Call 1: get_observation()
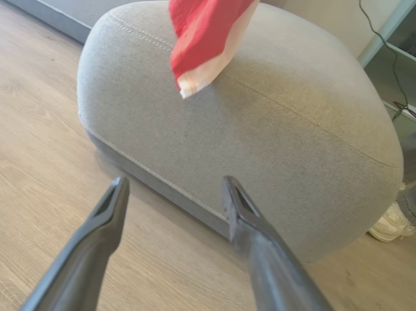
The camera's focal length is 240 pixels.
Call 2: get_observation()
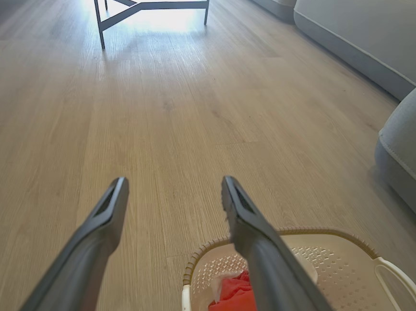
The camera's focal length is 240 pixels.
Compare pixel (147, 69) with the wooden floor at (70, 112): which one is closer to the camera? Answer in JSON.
{"estimate": "wooden floor at (70, 112)"}
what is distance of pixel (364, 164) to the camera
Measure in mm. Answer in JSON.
{"estimate_mm": 739}
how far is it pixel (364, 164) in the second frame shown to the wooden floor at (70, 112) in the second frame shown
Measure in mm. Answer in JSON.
{"estimate_mm": 947}
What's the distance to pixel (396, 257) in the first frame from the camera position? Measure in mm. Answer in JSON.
{"estimate_mm": 743}
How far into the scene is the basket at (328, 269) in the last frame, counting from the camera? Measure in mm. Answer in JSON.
{"estimate_mm": 414}
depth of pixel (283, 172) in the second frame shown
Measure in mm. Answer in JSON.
{"estimate_mm": 675}
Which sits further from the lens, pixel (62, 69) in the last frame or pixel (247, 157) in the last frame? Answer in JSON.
{"estimate": "pixel (62, 69) in the last frame"}
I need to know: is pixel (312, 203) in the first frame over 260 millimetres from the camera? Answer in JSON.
{"estimate": true}
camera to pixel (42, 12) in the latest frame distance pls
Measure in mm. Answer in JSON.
{"estimate_mm": 1416}
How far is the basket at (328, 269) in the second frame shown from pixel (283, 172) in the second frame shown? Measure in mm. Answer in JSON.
{"estimate_mm": 300}
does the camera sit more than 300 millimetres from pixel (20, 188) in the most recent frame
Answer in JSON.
{"estimate": true}
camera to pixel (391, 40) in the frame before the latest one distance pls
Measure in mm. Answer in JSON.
{"estimate_mm": 1312}
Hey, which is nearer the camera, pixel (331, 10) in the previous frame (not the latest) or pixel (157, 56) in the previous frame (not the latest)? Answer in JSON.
{"estimate": "pixel (157, 56) in the previous frame (not the latest)"}
